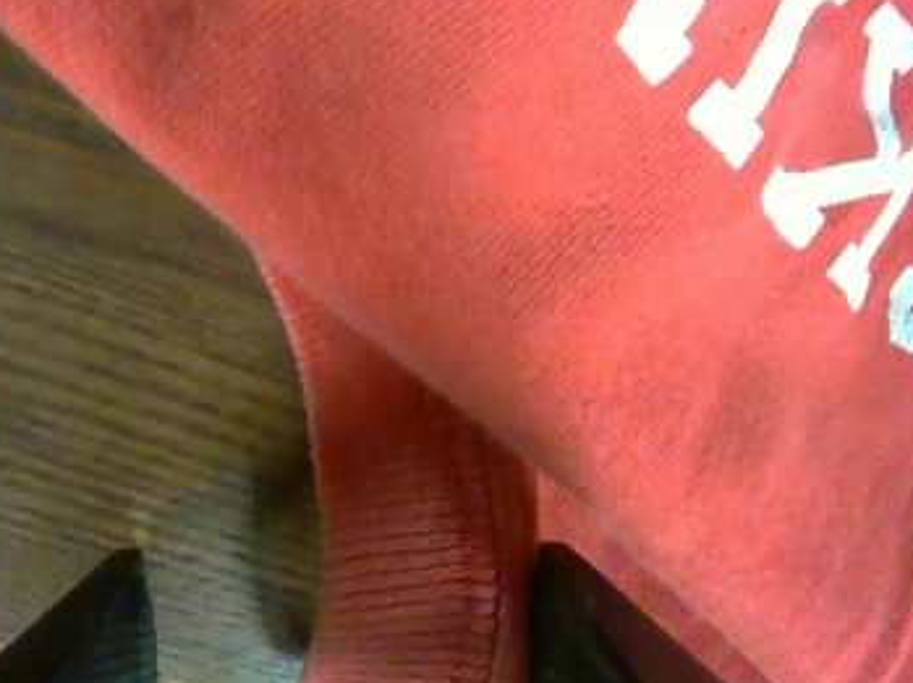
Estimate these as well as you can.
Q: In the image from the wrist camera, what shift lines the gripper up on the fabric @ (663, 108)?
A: 3.5 cm right; 4.9 cm up
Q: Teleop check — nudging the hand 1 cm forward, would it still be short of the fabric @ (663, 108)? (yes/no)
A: yes
